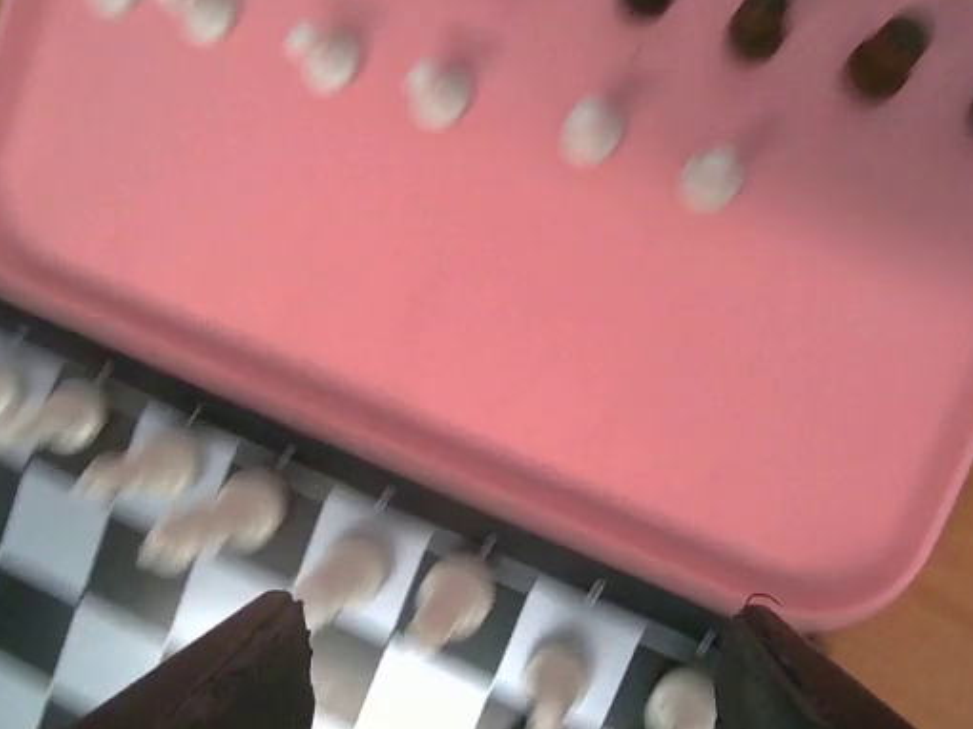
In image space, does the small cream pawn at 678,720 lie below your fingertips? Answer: yes
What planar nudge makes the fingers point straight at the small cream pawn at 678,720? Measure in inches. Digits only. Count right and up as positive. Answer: 1.5, -3.4
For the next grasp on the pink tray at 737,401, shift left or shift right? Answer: right
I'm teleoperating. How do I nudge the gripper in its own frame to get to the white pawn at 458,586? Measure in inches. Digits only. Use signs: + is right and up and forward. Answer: -0.7, -2.5, 3.2
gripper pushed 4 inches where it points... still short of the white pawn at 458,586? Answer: no
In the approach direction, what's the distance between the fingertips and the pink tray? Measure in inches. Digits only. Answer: 4.4
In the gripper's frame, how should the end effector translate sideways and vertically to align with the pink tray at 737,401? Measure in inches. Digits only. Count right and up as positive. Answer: 2.3, -0.9
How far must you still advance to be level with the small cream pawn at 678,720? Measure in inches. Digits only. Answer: 2.3
